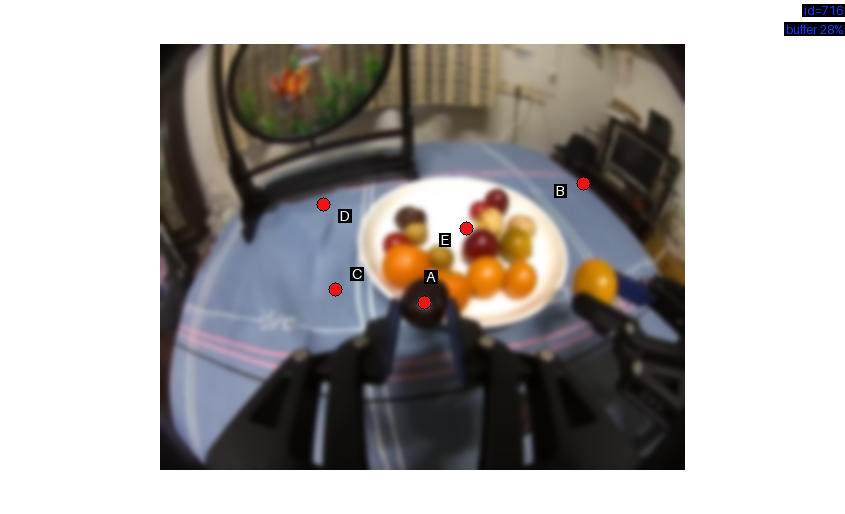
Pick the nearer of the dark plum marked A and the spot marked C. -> The dark plum marked A
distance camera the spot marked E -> 27.0 cm
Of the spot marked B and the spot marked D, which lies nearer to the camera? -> The spot marked D
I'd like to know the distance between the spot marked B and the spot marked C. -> 121.5 cm
